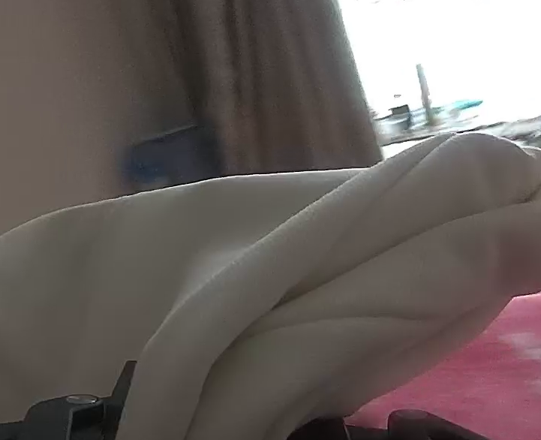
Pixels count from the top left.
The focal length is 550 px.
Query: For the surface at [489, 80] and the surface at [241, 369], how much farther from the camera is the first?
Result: Approx. 2888 mm.
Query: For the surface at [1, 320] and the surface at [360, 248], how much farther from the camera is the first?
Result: Approx. 72 mm.
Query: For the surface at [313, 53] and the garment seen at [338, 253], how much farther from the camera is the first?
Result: Approx. 1448 mm.
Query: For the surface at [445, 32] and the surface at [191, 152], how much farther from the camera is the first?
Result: Approx. 1337 mm.
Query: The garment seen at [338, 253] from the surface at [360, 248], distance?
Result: Approx. 4 mm.
